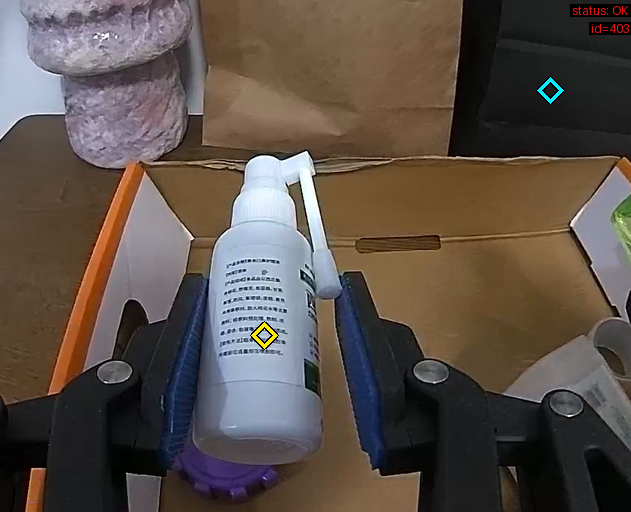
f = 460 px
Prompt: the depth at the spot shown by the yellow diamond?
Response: 3.9in

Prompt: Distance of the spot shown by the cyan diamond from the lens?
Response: 11.3in

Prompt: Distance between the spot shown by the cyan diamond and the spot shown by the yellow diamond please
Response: 11.5in

